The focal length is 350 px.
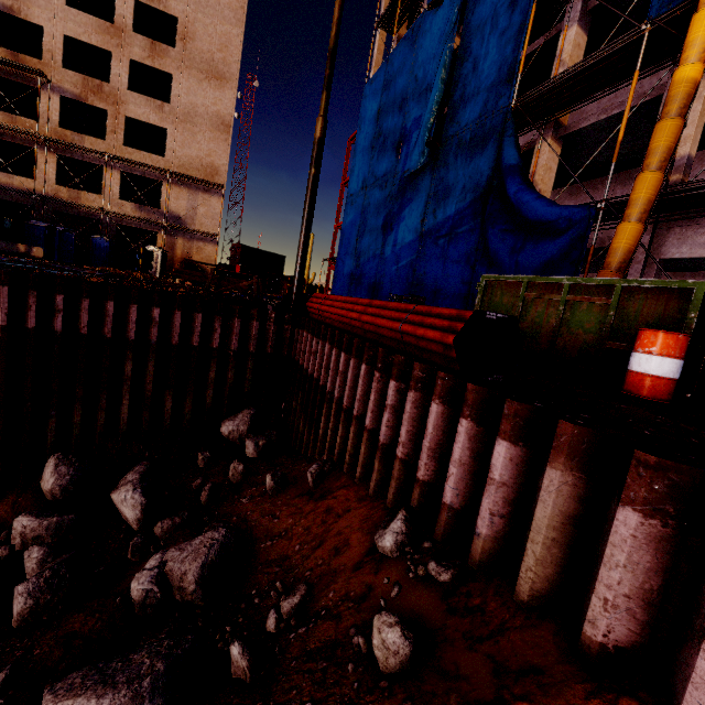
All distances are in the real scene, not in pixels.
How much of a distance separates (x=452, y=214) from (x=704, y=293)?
1043cm

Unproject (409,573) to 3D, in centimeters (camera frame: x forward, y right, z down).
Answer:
(341, 55, 214)

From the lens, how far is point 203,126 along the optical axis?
2875cm

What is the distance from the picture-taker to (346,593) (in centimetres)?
375

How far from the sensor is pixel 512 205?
10758mm

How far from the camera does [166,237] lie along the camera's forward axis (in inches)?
1153

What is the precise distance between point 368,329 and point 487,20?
48.9 ft

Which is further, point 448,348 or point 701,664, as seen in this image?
point 448,348

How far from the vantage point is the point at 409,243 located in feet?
55.6

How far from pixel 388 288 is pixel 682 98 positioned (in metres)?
12.7

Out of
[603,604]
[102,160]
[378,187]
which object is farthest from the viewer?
[102,160]

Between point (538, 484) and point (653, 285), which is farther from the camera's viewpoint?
point (653, 285)

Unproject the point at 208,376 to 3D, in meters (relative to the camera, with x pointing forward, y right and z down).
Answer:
(9.81, -4.00, 0.66)

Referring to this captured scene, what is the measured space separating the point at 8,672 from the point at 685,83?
43.7ft

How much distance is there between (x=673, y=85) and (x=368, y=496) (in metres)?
9.35

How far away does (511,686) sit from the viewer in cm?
225

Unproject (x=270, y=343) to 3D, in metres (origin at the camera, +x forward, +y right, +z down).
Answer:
(10.23, -2.38, -0.27)

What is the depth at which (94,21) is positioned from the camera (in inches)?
992

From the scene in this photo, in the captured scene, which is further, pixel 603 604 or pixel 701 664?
pixel 603 604

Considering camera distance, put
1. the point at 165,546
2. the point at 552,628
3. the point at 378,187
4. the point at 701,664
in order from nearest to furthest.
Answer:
1. the point at 701,664
2. the point at 552,628
3. the point at 165,546
4. the point at 378,187

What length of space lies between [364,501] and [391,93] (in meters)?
23.6

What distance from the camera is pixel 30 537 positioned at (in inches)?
265

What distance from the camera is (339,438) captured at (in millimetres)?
6340
